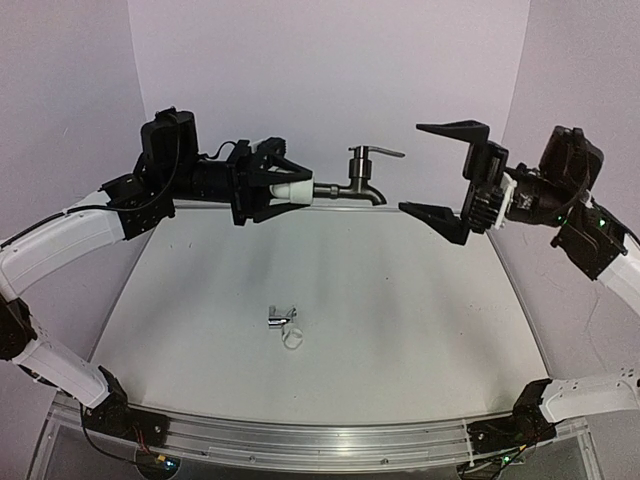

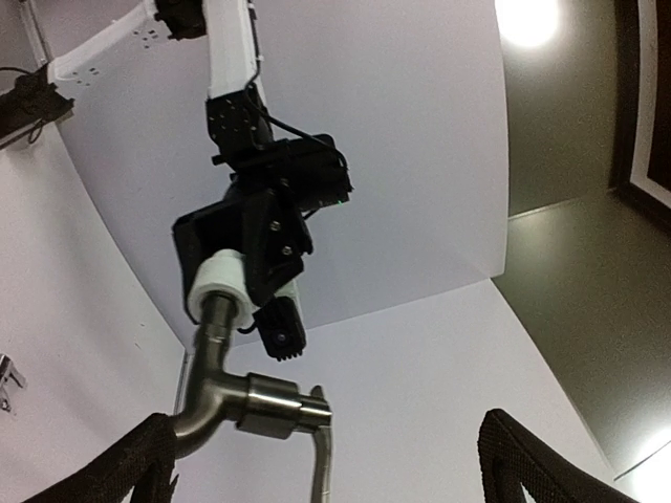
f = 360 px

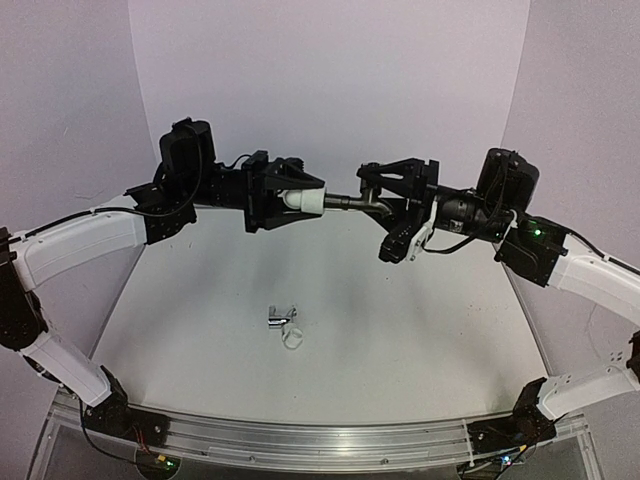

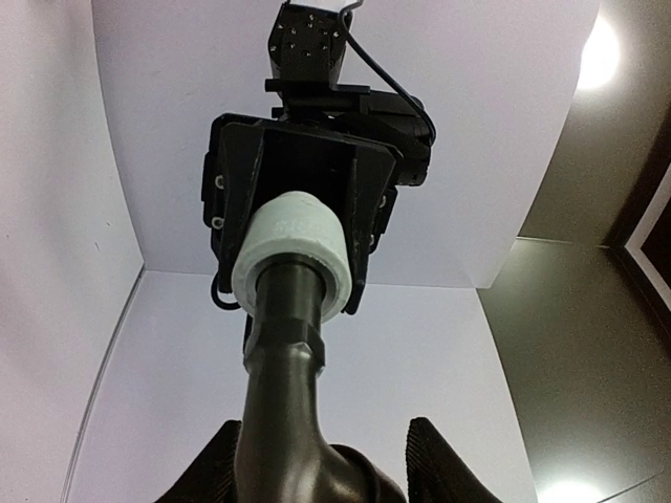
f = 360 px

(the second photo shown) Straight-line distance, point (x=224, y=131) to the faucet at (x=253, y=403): 28 cm.
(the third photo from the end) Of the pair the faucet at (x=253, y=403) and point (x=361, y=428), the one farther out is point (x=361, y=428).
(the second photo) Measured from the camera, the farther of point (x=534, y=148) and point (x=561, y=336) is point (x=534, y=148).
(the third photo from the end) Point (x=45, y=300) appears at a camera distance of 48 cm.
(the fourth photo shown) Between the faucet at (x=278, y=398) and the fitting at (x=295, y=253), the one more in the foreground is the faucet.
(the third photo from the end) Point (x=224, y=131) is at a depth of 34 cm.
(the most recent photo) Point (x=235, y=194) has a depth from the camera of 13 cm.
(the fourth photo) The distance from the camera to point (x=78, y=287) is 55 cm.
